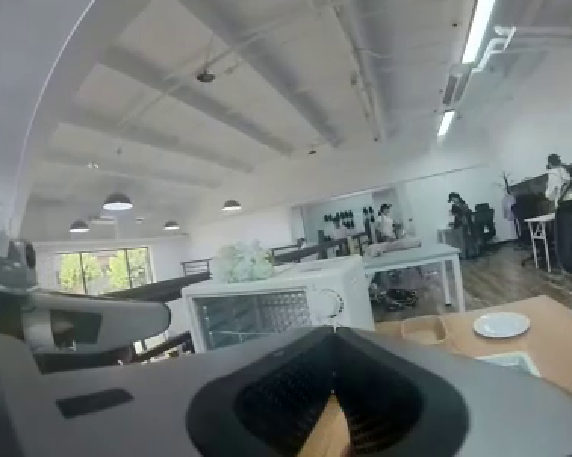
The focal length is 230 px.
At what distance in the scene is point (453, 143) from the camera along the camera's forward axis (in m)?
4.050

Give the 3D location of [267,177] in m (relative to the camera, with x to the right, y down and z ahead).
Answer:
(-0.519, -1.329, 6.004)

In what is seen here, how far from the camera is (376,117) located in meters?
3.907

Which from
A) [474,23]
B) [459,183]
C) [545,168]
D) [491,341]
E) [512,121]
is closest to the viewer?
[491,341]

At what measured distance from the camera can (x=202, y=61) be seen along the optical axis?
2722 millimetres

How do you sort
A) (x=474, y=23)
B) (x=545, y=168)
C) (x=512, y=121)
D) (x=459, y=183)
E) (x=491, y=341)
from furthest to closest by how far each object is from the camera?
(x=459, y=183), (x=512, y=121), (x=545, y=168), (x=474, y=23), (x=491, y=341)

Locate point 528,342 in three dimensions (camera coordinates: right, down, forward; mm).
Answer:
(524, 278, 305)

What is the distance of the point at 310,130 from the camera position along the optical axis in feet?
16.076

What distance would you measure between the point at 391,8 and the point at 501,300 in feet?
11.495

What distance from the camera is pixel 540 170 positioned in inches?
83.50

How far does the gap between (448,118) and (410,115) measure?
1.095m

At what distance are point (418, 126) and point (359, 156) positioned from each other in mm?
1631

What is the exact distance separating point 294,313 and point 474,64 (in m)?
3.232

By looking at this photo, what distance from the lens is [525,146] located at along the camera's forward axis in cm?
237.7

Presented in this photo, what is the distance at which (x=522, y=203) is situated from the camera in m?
2.382

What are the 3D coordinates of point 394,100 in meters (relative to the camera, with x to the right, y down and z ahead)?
(1.955, -2.433, 3.577)

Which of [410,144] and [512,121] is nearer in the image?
[512,121]

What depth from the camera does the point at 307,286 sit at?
0.422 metres

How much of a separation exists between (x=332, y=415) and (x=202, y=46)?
359.5cm

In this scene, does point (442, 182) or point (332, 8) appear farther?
point (442, 182)

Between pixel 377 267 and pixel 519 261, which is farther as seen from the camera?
pixel 519 261

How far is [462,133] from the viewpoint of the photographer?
154.04 inches

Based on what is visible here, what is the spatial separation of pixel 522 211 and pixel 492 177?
5.211ft
